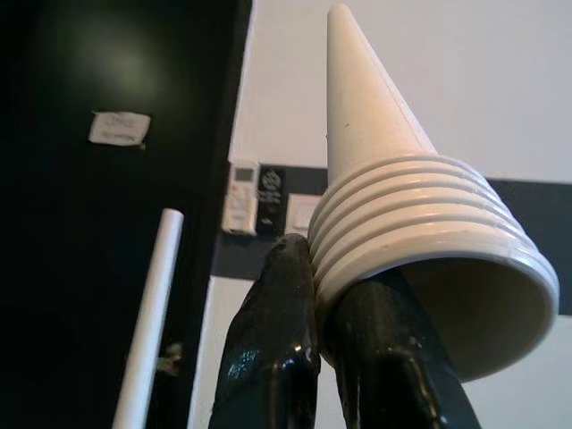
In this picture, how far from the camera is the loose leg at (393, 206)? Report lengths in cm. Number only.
6.9

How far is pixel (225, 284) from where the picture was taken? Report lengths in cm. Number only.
60.5

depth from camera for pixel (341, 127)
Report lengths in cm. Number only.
11.3

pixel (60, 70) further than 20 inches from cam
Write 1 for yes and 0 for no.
1

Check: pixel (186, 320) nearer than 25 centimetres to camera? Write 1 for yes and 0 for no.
0

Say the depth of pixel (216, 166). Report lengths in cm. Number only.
68.8

